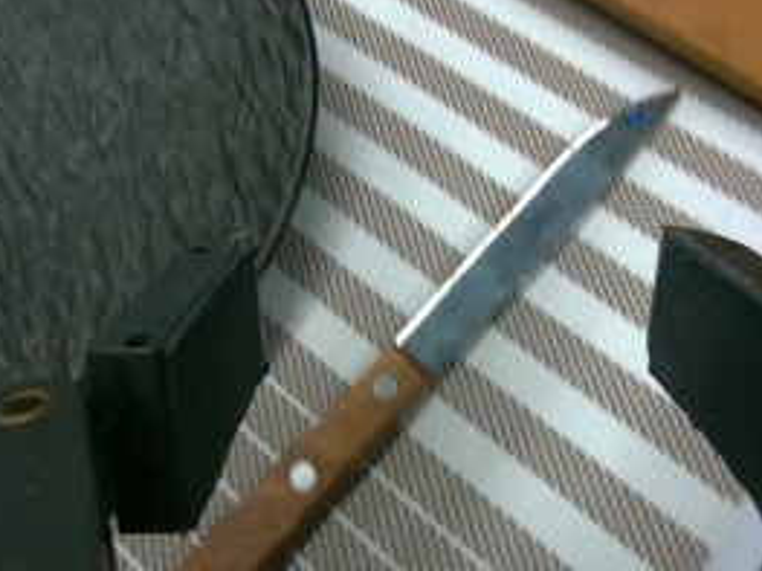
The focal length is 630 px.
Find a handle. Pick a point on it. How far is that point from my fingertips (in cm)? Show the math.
Where the fingertips would meet: pixel (462, 265), depth ~ 11.4 cm
Handle: pixel (265, 526), depth ~ 15.0 cm
Ahead = object depth - fingertip depth = 15.0 - 11.4 = 3.6 cm
Right of the fingertips ~ -4.4 cm
Down from the fingertips ~ 6.5 cm
Total distance = sqrt(ahead**2 + right**2 + down**2) = sqrt(3.6**2 + (-4.4)**2 + 6.5**2) = 8.6 cm
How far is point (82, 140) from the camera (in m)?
0.19
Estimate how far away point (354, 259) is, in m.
0.18
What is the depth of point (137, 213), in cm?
17.9
